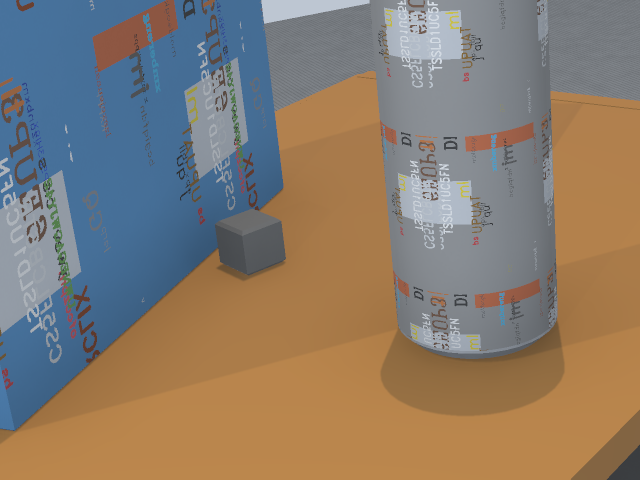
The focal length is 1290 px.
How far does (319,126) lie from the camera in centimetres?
65.1

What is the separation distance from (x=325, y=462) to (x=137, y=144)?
14.7cm

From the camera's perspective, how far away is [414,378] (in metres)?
0.404

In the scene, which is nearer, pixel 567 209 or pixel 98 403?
pixel 98 403

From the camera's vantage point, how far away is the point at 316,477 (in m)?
0.358

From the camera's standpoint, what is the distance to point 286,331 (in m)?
0.443

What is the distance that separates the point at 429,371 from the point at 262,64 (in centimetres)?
18.9

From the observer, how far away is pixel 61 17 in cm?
40.7

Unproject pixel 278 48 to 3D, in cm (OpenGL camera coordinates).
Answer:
(-15.2, 70.1, -472.3)

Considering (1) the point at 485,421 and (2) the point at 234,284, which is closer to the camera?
(1) the point at 485,421

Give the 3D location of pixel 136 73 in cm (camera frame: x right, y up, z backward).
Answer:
(-6.4, 5.8, -45.1)

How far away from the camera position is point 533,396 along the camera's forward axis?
0.386 m

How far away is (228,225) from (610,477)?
202mm

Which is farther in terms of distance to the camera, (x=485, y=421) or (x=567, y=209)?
(x=567, y=209)

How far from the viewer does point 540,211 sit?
397 mm

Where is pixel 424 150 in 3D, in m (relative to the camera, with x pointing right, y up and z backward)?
(0.031, 0.027, -0.384)

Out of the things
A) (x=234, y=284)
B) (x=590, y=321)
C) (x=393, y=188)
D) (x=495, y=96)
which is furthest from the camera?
(x=234, y=284)

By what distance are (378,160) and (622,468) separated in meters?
0.174

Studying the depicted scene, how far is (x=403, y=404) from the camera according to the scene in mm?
390

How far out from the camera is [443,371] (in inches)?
15.98

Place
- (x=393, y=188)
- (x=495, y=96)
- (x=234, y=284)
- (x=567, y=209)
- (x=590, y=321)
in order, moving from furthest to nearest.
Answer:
1. (x=567, y=209)
2. (x=234, y=284)
3. (x=590, y=321)
4. (x=393, y=188)
5. (x=495, y=96)

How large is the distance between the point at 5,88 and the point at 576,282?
0.677ft

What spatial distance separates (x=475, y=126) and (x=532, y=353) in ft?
0.263
